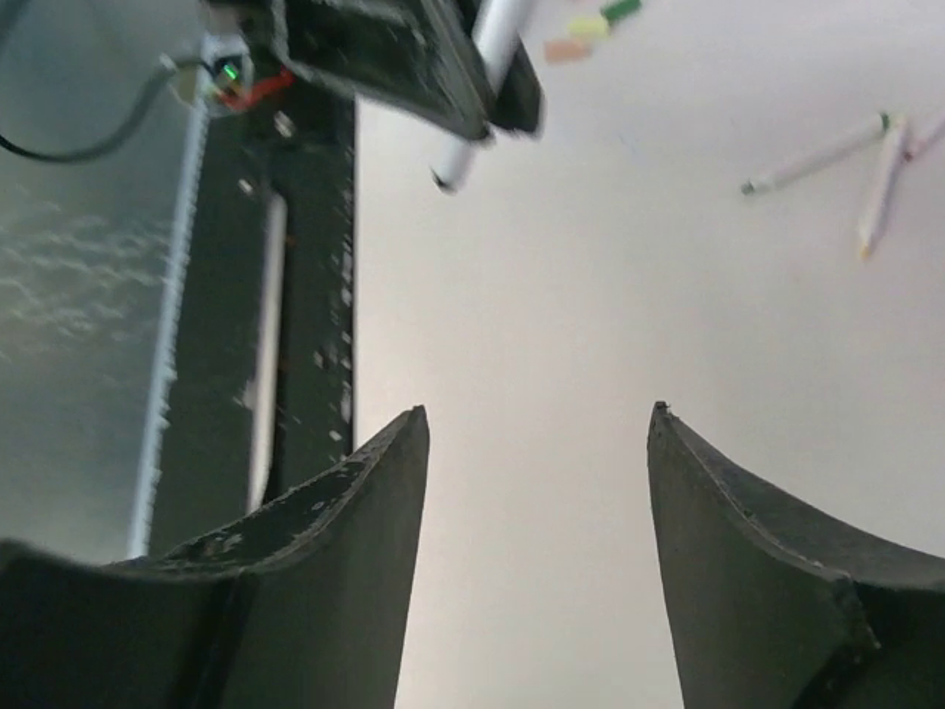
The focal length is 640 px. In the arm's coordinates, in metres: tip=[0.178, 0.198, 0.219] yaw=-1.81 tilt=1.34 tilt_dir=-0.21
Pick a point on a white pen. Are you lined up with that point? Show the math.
White pen: at (898, 132)
Spot straight below the gripper: (581, 554)
Offset right in the picture ~ 0.214 m
Offset up in the picture ~ 0.259 m
Picture right, in the arm's axes = (cos(yaw), sin(yaw)) = (cos(-1.81), sin(-1.81)) = (-0.237, -0.972)
Picture up, in the arm's axes = (-sin(yaw), cos(yaw)) = (0.972, -0.237)
Move = offset right * picture right + offset up * picture up = 0.214 * (-0.237, -0.972) + 0.259 * (0.972, -0.237) = (0.201, -0.269) m
Goal = tip + move = (0.178, 0.198) + (0.201, -0.269) = (0.379, -0.071) m
Length of the move = sqrt(0.201**2 + (-0.269)**2) = 0.336 m
Lined up (within 0.02 m)? 0.336 >= 0.02, so no
